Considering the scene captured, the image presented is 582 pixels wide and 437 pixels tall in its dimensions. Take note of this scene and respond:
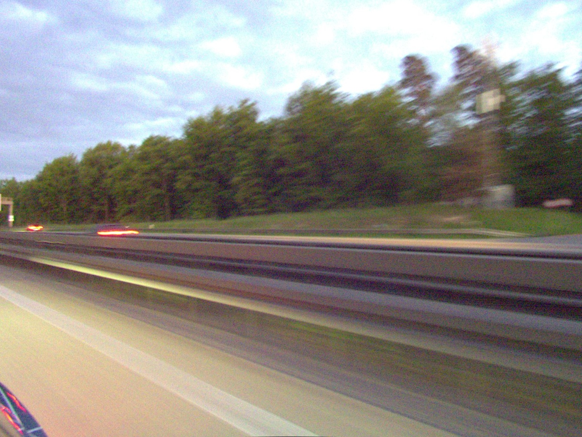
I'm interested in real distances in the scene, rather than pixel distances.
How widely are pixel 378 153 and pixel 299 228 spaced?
12.7m

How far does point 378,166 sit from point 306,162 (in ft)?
29.3

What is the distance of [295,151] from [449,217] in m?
20.8

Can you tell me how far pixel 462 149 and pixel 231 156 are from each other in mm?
37908

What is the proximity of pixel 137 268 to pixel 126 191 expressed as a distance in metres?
63.5

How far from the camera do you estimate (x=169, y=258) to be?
819 cm

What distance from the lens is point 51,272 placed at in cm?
1165

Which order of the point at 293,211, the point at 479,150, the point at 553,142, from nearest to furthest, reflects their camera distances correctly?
the point at 479,150, the point at 293,211, the point at 553,142

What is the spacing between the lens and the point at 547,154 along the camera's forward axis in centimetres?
5228

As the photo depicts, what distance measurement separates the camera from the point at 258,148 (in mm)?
53449

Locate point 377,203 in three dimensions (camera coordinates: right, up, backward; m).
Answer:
(10.22, 1.74, -43.10)

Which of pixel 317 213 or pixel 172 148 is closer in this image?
pixel 317 213

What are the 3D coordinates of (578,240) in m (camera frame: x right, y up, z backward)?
(17.38, -1.30, -21.83)

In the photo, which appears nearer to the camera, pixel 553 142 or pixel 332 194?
pixel 332 194

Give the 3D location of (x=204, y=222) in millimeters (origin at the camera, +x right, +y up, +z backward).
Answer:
(-13141, -600, -54998)

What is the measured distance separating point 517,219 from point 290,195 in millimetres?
26042

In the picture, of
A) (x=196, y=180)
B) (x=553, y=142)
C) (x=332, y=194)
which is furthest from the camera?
(x=196, y=180)

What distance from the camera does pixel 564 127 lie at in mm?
52181

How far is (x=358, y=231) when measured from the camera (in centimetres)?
3363

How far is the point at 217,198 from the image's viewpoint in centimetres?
6211

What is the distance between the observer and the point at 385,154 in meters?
38.7

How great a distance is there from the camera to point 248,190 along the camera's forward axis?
54.1 meters

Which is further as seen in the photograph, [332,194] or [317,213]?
[332,194]
